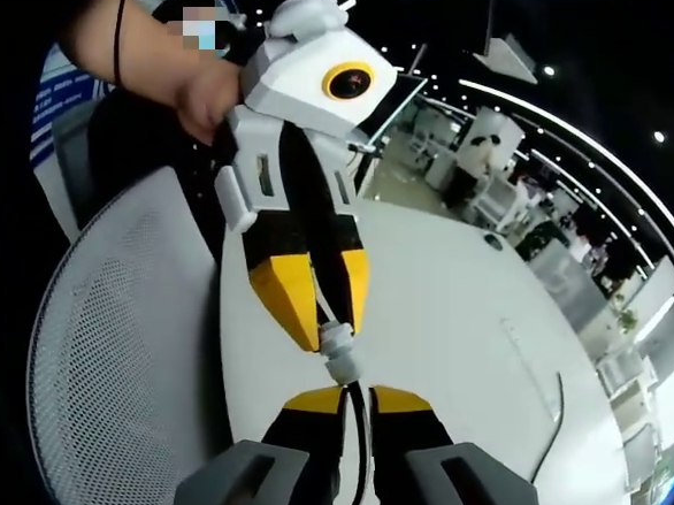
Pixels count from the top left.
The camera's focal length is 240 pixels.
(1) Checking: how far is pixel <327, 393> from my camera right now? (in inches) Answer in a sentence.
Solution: Pixel <327, 393> is at a depth of 3.5 in.
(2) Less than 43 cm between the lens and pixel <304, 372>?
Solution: Yes
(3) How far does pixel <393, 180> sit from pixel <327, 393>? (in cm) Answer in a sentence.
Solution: A string stretched from pixel <327, 393> to pixel <393, 180> would measure 363.9 cm.
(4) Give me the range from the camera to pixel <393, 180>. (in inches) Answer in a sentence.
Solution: Pixel <393, 180> lies at roughly 135.5 in from the camera.
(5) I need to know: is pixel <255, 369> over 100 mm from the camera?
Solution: Yes
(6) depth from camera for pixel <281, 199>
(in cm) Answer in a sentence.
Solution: The estimated depth of pixel <281, 199> from the camera is 11.9 cm.
